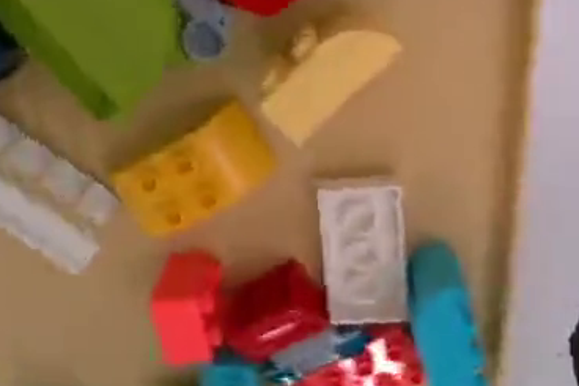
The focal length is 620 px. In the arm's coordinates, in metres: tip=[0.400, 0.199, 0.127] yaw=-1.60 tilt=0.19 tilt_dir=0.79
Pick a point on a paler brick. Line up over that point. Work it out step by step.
Paler brick: at (329, 79)
Going straight down, the gripper lands at: (326, 107)
Offset right in the image ≈ 0.002 m
Offset up in the image ≈ 0.010 m
Image right, in the arm's axes = (cos(yaw), sin(yaw)) = (cos(-1.60), sin(-1.60)) = (-0.029, -1.000)
Image up, in the arm's axes = (-sin(yaw), cos(yaw)) = (1.000, -0.029)
Move = offset right × image right + offset up × image up = 0.002 × (-0.029, -1.000) + 0.010 × (1.000, -0.029) = (0.010, -0.002) m
New position = tip + move = (0.400, 0.199) + (0.010, -0.002) = (0.410, 0.197) m
Distance to move = √(0.010² + (-0.002)²) = 0.010 m
Lined up before the move (within 0.02 m)? 0.010 < 0.02, so yes
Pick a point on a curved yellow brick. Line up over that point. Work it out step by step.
Curved yellow brick: at (192, 172)
Going straight down, the gripper lands at: (326, 107)
Offset right in the image ≈ -0.049 m
Offset up in the image ≈ -0.030 m
Image right, in the arm's axes = (cos(yaw), sin(yaw)) = (cos(-1.60), sin(-1.60)) = (-0.029, -1.000)
Image up, in the arm's axes = (-sin(yaw), cos(yaw)) = (1.000, -0.029)
Move = offset right × image right + offset up × image up = -0.049 × (-0.029, -1.000) + (-0.030) × (1.000, -0.029) = (-0.029, 0.050) m
New position = tip + move = (0.400, 0.199) + (-0.029, 0.050) = (0.371, 0.249) m
Distance to move = √((-0.029)² + 0.050²) = 0.058 m
Lined up before the move (within 0.02 m)? 0.058 ≥ 0.02, so no
